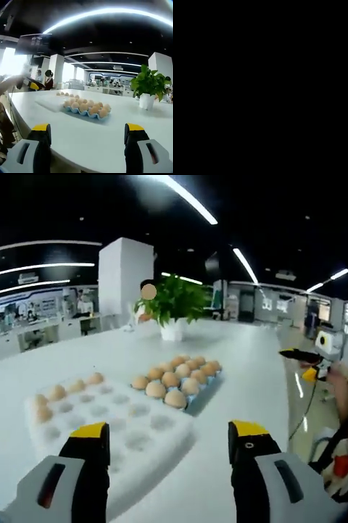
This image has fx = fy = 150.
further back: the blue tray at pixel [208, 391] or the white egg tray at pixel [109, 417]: the blue tray
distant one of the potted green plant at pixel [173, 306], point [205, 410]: the potted green plant at pixel [173, 306]
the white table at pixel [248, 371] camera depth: 0.476 m
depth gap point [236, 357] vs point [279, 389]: 0.250 m
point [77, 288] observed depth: 5.001 m
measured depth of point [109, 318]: 3.241 m
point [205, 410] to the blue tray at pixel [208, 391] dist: 0.077 m
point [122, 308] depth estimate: 3.167 m
